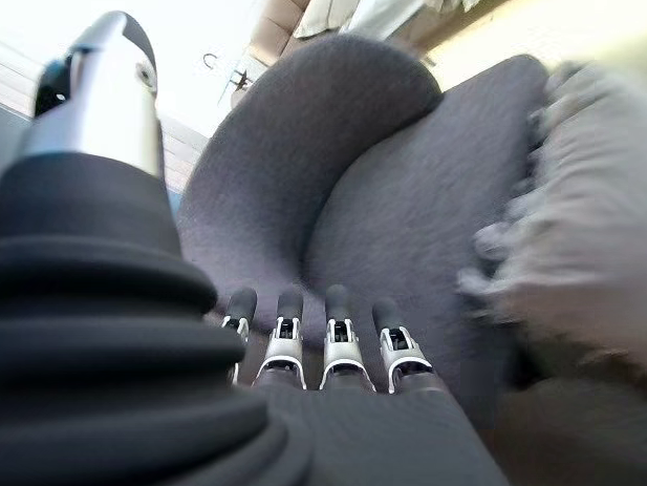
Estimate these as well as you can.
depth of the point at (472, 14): 118 cm
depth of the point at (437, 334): 46 cm
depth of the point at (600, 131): 43 cm
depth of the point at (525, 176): 51 cm
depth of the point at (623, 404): 58 cm
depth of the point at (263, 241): 89 cm
